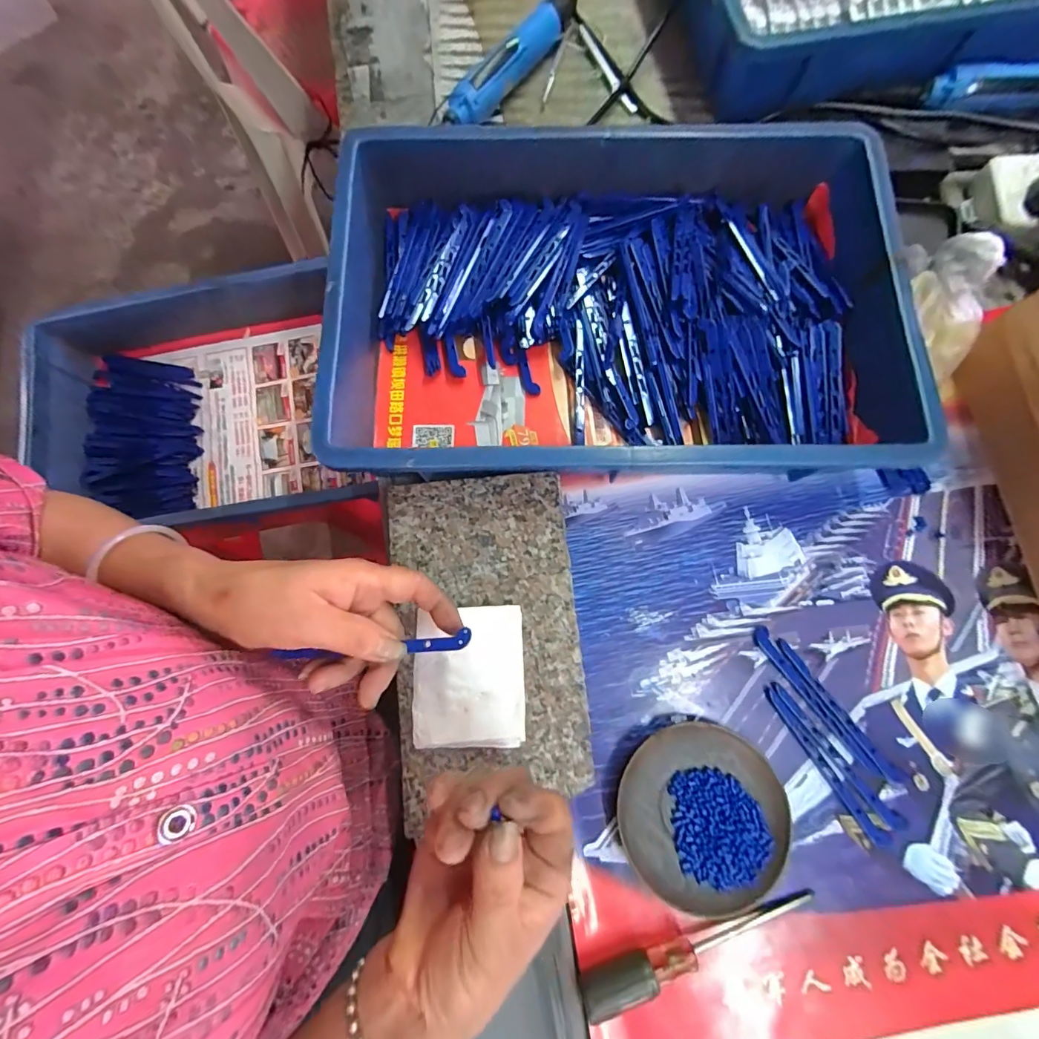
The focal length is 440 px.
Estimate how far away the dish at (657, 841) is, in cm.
30.9
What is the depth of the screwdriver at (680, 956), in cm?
28.6
